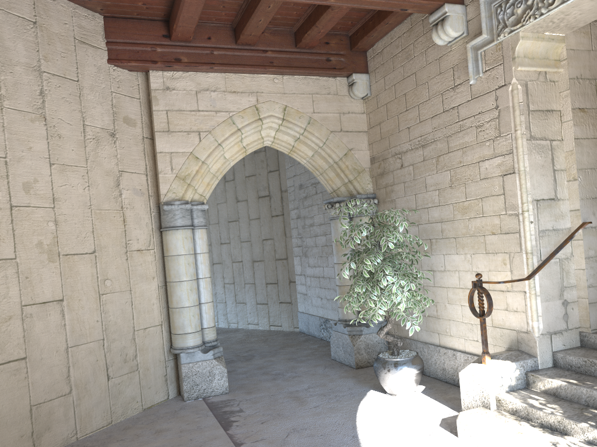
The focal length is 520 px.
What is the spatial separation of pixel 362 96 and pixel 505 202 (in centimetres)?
213

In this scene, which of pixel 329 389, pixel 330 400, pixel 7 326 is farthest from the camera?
pixel 329 389

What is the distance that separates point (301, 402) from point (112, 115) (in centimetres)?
285

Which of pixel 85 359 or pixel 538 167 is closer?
pixel 538 167

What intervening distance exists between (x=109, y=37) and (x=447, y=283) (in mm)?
3491

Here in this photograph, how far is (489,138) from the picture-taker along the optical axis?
3.69 m

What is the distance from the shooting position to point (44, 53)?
3786 mm

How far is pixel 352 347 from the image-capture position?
5149 millimetres

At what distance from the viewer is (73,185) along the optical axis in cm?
392

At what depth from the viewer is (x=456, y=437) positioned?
10.5 feet

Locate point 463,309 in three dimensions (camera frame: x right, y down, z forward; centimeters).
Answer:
(132, 50, 412)

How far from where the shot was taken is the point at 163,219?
15.0 feet

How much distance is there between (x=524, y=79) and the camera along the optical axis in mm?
3469

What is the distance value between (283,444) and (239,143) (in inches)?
112

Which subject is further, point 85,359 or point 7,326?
point 85,359

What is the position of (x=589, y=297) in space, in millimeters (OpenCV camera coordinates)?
(1972, 341, 3504)

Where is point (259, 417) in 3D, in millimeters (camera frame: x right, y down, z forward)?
(-295, 1293, 3934)

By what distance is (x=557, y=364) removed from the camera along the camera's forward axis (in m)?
3.46

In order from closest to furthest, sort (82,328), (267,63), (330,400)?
1. (82,328)
2. (330,400)
3. (267,63)

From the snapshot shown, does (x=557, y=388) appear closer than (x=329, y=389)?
Yes

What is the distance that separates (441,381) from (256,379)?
176 centimetres

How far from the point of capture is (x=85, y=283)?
155 inches

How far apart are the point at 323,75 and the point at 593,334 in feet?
10.9
